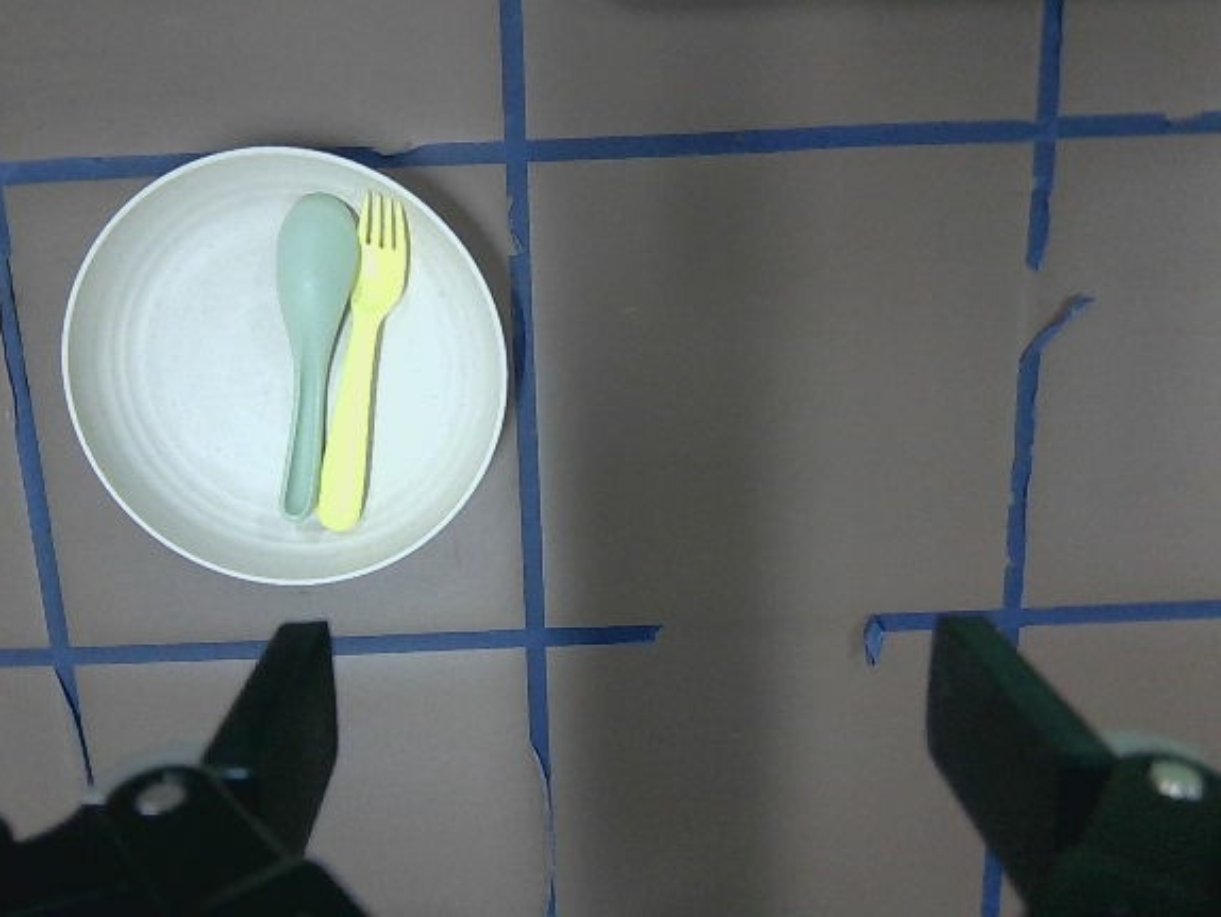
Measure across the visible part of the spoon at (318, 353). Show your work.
Physical size ≈ 14.0 cm
Edge pixels: (318, 194), (318, 492)
Apparent size = 492 - 194 = 298 px
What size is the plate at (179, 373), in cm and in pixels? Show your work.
Physical size ≈ 19.8 cm
Edge pixels: (84, 266), (486, 467)
Apparent size = sqrt((486 - 84)^2 + (467 - 266)^2) = 449 px
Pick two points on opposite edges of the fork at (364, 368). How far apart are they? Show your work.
Physical size ≈ 15.6 cm
Edge pixels: (340, 531), (389, 199)
Apparent size = sqrt((389 - 340)^2 + (531 - 199)^2) = 336 px
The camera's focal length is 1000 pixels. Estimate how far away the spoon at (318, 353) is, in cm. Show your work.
Distance = focal length * physical size / apparent size = 1000 * 14.0 / 298 = 47.0 cm
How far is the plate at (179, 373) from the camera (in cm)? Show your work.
Distance = focal length * physical size / apparent size = 1000 * 19.8 / 449 = 44.1 cm
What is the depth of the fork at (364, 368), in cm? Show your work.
Distance = focal length * physical size / apparent size = 1000 * 15.6 / 336 = 46.4 cm
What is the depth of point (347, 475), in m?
0.46
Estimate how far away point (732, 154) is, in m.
0.45
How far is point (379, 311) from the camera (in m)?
0.45
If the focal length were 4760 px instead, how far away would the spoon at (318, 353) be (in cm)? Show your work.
Distance = focal length * physical size / apparent size = 4760 * 14.0 / 298 = 223.6 cm
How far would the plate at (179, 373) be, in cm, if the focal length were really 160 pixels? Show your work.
Distance = focal length * physical size / apparent size = 160 * 19.8 / 449 = 7.1 cm
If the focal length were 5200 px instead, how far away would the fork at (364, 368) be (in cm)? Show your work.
Distance = focal length * physical size / apparent size = 5200 * 15.6 / 336 = 241.4 cm
